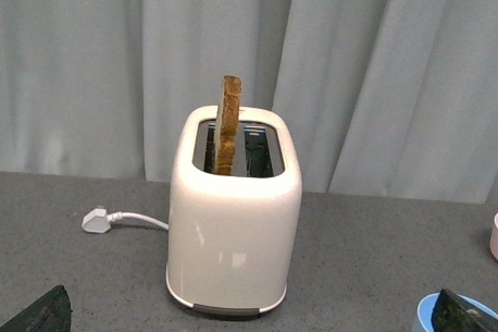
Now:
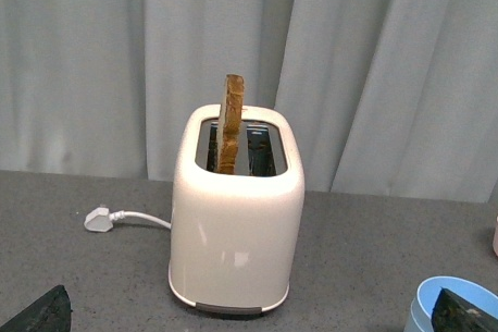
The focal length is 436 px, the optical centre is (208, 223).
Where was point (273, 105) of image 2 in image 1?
[270, 106]
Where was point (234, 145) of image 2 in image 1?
[231, 146]
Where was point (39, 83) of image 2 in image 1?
[37, 84]
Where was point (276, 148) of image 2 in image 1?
[274, 149]
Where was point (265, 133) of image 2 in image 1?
[263, 134]
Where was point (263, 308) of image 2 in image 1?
[261, 309]
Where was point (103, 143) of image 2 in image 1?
[101, 144]
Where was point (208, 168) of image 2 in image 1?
[205, 169]
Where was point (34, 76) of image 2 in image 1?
[31, 77]
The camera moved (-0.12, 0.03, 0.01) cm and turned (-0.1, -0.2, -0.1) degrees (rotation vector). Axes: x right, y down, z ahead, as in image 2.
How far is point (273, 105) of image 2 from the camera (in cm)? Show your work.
Same point in image 1: (270, 106)
Lens distortion: small
Corrected for the turn = (270, 106) rotated by (0.1, 0.2, 0.1) degrees = (272, 105)
Disparity in x = 272 - 273 = -1 px, too small to triangulate
Depth ≈ 66.4 cm
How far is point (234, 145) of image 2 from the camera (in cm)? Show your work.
Same point in image 1: (231, 146)
Lens distortion: small
Corrected for the turn = (231, 146) rotated by (0.1, 0.2, 0.1) degrees = (233, 145)
Disparity in x = 233 - 234 = -1 px, too small to triangulate
Depth ≈ 39.7 cm
